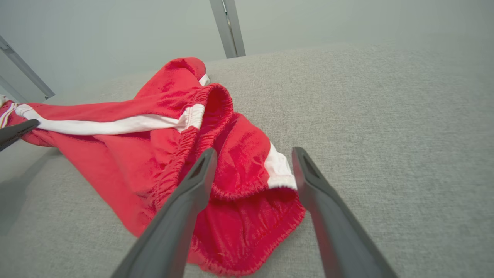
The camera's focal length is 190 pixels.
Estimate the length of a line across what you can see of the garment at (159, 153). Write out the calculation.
True size ≈ 15.0 cm
Endpoints: (112, 208), (219, 84)
Apparent size = √((219 − 112)² + (208 − 84)²) = 164 px
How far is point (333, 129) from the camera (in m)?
0.18
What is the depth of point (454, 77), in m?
0.21
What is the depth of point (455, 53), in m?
0.24
